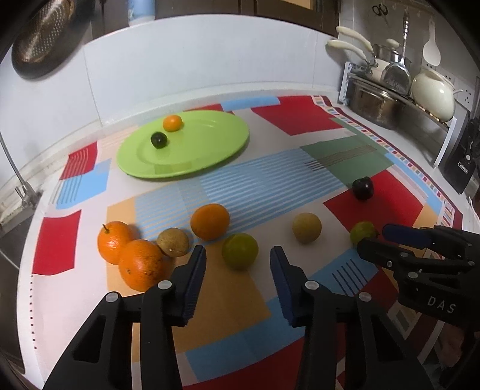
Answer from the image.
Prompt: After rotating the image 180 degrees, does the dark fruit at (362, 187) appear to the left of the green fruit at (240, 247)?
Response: yes

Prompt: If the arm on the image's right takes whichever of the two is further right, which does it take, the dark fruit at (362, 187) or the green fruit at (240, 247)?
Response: the dark fruit

